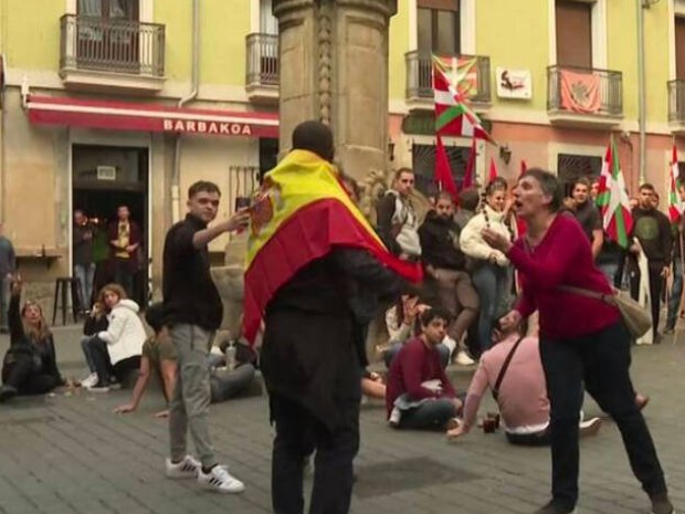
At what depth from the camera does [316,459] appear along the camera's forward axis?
5.18m

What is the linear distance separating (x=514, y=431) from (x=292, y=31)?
18.5 feet

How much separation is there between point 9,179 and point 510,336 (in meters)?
19.0

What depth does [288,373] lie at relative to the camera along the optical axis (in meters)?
5.16

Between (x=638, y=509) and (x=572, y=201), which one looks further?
(x=572, y=201)

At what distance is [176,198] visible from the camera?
87.9 feet

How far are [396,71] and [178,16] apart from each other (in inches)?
195

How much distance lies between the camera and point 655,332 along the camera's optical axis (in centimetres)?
1503

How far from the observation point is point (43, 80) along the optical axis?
2582 cm

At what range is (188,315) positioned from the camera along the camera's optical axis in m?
7.21

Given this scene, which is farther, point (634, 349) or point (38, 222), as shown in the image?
point (38, 222)

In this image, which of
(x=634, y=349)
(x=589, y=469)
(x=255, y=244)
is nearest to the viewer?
(x=255, y=244)

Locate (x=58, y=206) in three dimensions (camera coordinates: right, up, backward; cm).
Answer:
(-561, 100, -2600)

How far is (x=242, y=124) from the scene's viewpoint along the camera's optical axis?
2694cm

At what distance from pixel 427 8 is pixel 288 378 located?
2534 cm

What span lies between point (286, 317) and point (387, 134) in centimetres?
787

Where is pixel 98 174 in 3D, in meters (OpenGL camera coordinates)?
(-4.93, 1.68, -26.63)

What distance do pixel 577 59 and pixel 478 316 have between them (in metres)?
20.4

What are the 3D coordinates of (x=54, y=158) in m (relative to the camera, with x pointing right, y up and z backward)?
(-5.67, 1.94, -26.01)

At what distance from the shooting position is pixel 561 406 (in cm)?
598

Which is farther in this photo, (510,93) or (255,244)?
(510,93)

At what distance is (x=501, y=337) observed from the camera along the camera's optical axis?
28.2 ft

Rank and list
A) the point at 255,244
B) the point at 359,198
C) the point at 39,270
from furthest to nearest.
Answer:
1. the point at 39,270
2. the point at 359,198
3. the point at 255,244
